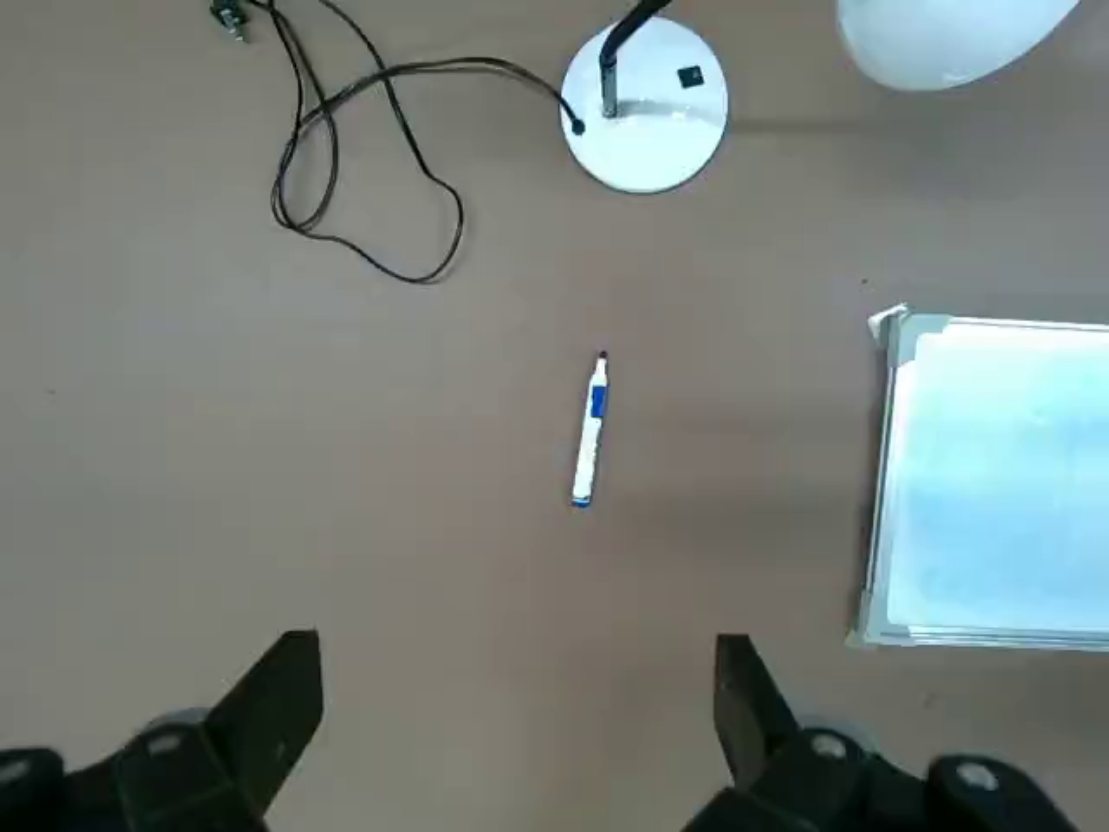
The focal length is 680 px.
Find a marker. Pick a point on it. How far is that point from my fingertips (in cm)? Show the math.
Where the fingertips would meet: pixel (521, 643), depth ≈ 15.6 cm
Marker: pixel (590, 434), depth ≈ 59.1 cm
Forward = object depth - fingertip depth = 59.1 - 15.6 = 43.5 cm
Right of the fingertips ≈ 3.7 cm
Down from the fingertips ≈ -4.3 cm
Total distance = √(forward² + right² + down²) = √(43.5² + 3.7² + (-4.3)²) = 43.9 cm
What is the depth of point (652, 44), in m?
0.547
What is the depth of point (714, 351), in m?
0.591
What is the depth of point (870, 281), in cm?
58.5
